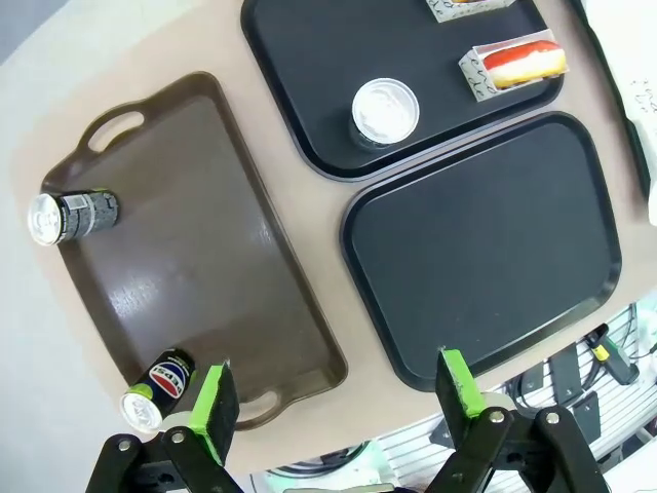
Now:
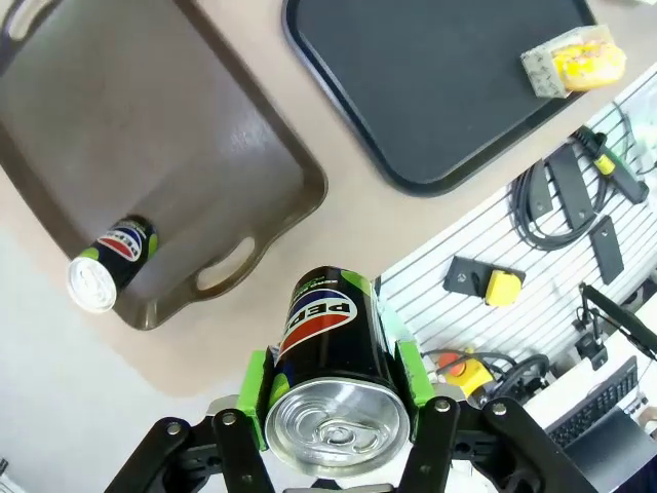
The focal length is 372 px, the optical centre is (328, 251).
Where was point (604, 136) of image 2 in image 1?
[606, 326]
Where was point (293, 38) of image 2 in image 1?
[346, 246]
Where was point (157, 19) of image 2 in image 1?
[232, 189]
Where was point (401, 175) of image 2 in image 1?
[410, 369]
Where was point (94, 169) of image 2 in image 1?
[152, 300]
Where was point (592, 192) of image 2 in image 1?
[584, 372]
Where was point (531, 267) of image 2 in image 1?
hidden
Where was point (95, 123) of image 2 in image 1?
[161, 262]
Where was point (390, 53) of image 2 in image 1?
[426, 271]
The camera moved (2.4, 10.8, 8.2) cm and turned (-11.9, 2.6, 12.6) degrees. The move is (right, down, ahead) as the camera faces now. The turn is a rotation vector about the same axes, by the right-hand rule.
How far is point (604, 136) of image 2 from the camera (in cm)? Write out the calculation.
Match in image 1: (606, 326)
Lens distortion: too large to triangulate
Depth ≈ 48.8 cm
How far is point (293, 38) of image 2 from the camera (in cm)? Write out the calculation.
Match in image 1: (346, 246)
Lens distortion: too large to triangulate
Depth ≈ 30.5 cm
